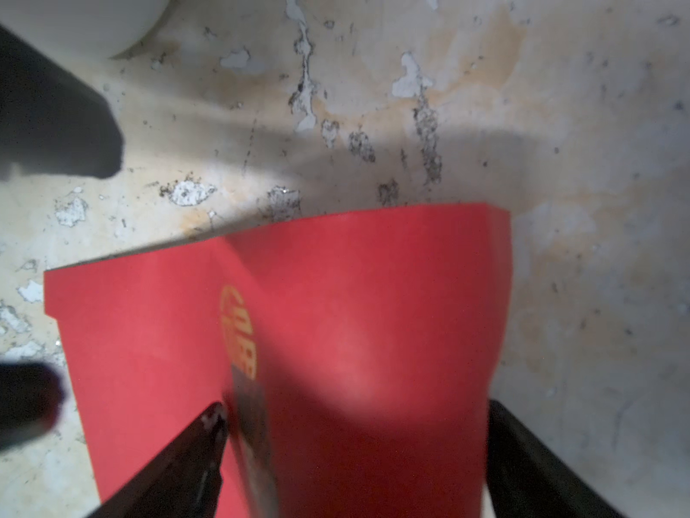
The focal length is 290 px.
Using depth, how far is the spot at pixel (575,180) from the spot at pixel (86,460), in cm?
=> 21 cm
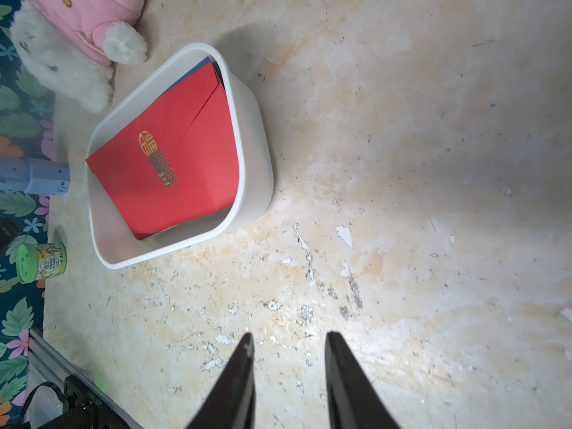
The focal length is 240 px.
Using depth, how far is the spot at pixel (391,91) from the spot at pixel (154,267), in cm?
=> 35 cm
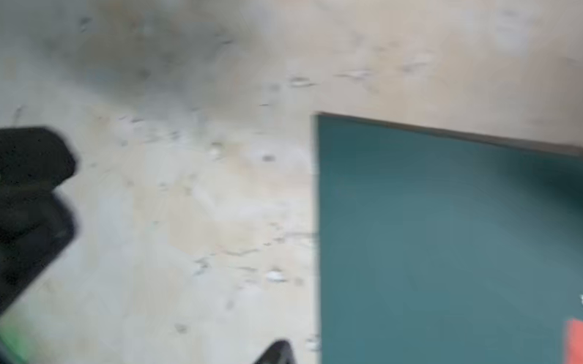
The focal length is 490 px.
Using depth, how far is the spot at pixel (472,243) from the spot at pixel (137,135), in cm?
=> 17 cm
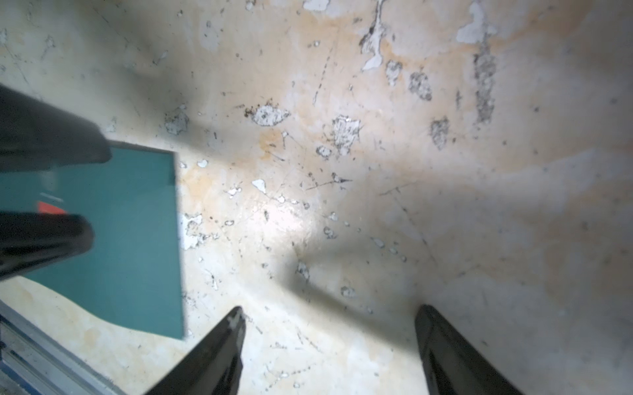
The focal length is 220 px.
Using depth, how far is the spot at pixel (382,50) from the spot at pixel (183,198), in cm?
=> 12 cm
